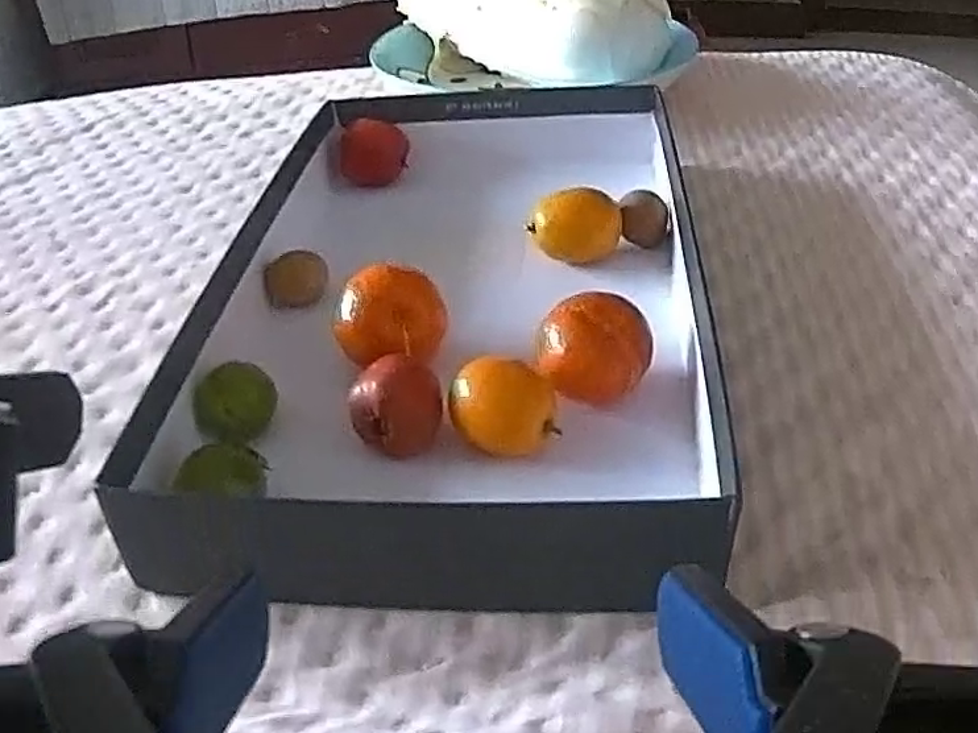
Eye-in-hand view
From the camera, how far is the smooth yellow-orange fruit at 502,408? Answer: around 30.1 cm
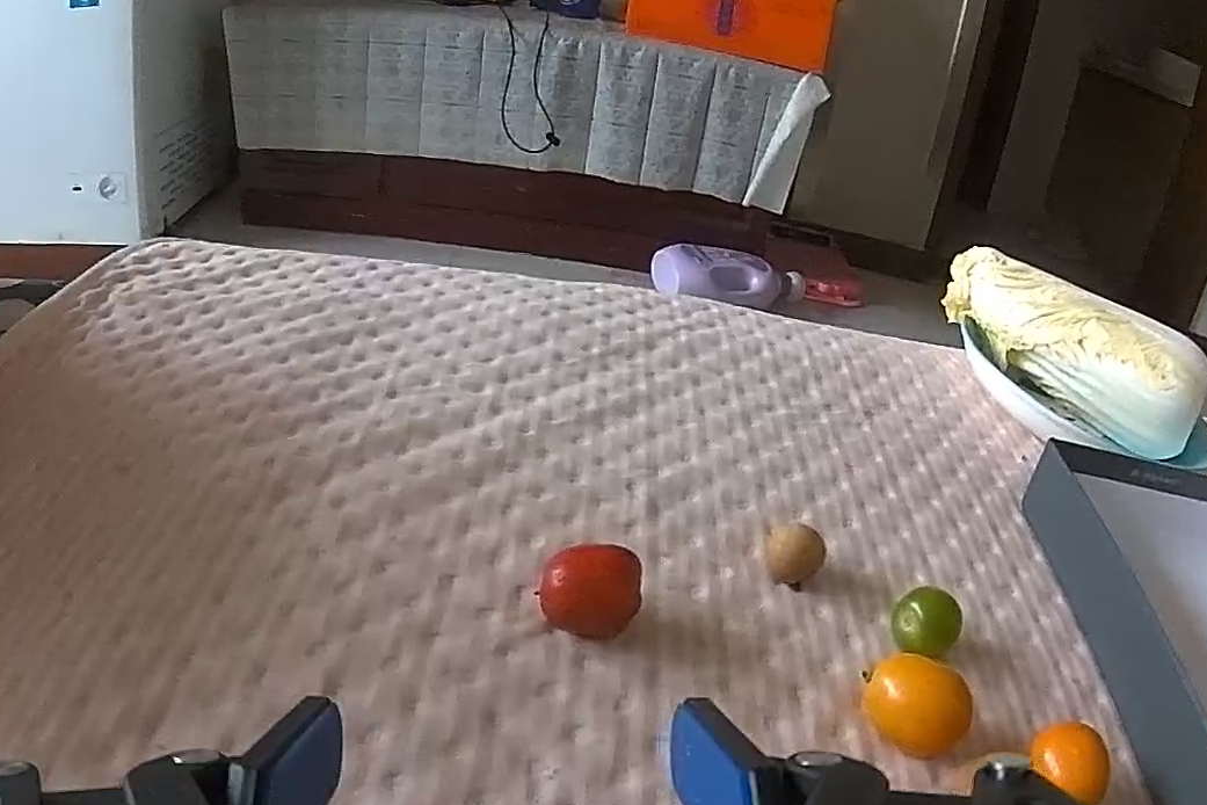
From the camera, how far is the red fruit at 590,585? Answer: around 28.4 cm
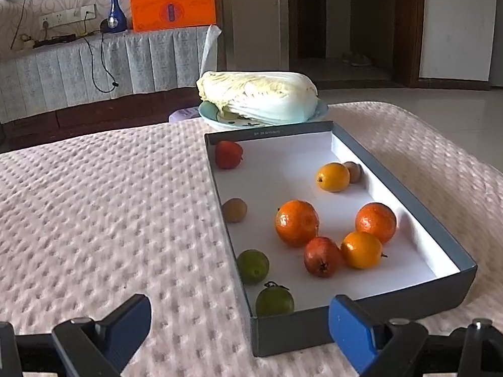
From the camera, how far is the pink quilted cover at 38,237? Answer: around 36.9 cm
